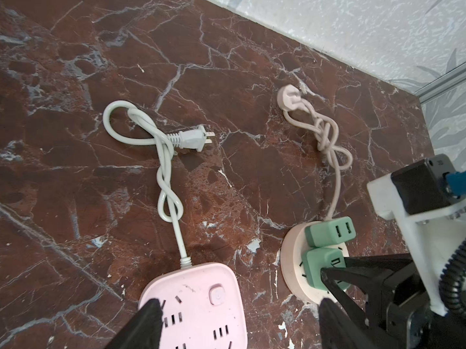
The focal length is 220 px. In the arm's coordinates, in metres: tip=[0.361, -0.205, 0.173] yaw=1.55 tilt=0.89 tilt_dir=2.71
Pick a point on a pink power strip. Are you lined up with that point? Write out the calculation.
Pink power strip: at (203, 344)
Where the gripper would land, going straight down: (178, 289)
Error right in the image: about 0.027 m
Error up in the image: about -0.045 m
Image right, in the arm's axes = (cos(yaw), sin(yaw)) = (cos(1.55), sin(1.55)) = (0.021, 1.000)
Image up, in the arm's axes = (-sin(yaw), cos(yaw)) = (-1.000, 0.021)
Move = error right * image right + error up * image up = 0.027 * (0.021, 1.000) + (-0.045) * (-1.000, 0.021) = (0.046, 0.026) m
New position = tip + move = (0.361, -0.205) + (0.046, 0.026) = (0.407, -0.179) m
Length of the move = sqrt(0.046^2 + 0.026^2) = 0.053 m
Lined up (within 0.02 m)? 0.053 >= 0.02, so no
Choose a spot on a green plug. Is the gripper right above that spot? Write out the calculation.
Green plug: at (332, 232)
Where the gripper would land, going straight down: (178, 289)
Error right in the image: about 0.171 m
Error up in the image: about 0.055 m
Image right, in the arm's axes = (cos(yaw), sin(yaw)) = (cos(1.55), sin(1.55)) = (0.021, 1.000)
Image up, in the arm's axes = (-sin(yaw), cos(yaw)) = (-1.000, 0.021)
Move = error right * image right + error up * image up = 0.171 * (0.021, 1.000) + 0.055 * (-1.000, 0.021) = (-0.051, 0.172) m
New position = tip + move = (0.361, -0.205) + (-0.051, 0.172) = (0.310, -0.033) m
Length of the move = sqrt((-0.051)^2 + 0.172^2) = 0.179 m
Lined up (within 0.02 m)? 0.179 >= 0.02, so no
